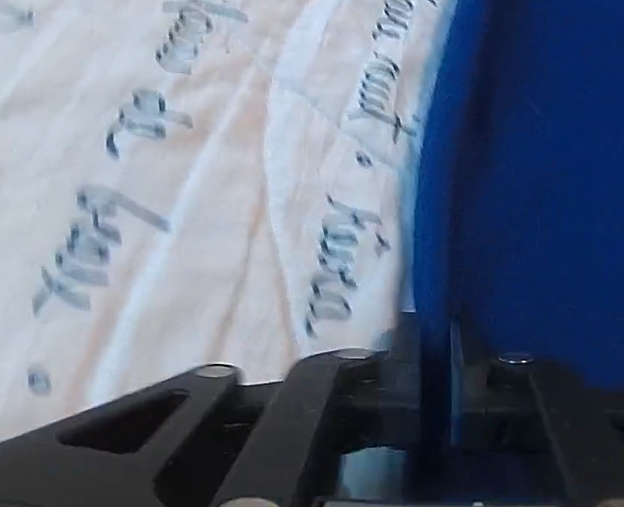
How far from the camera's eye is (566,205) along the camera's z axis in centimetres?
20.5

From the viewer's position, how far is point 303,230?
171mm

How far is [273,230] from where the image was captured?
6.59 inches

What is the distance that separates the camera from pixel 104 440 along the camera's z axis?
0.084 metres

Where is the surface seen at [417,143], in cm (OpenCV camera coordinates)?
(3.4, -3.5, 20.0)

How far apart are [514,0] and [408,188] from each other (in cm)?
12.5

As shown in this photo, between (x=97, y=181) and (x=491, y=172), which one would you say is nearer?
(x=97, y=181)

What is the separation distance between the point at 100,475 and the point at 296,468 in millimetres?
24

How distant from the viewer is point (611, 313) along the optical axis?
7.42 inches

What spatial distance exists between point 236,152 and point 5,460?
4.66 inches

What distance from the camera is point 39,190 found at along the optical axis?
15.0cm

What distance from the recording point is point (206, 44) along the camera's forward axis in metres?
0.189

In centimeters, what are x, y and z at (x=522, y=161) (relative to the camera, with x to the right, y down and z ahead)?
(7.1, -3.1, 20.7)

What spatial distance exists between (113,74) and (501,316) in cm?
13.0

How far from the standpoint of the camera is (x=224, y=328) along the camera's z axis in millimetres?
150

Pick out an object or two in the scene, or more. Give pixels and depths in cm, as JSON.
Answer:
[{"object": "white bedspread", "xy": [18, 33], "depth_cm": 16.7}]

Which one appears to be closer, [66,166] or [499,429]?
[499,429]

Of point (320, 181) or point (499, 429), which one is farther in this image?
point (320, 181)
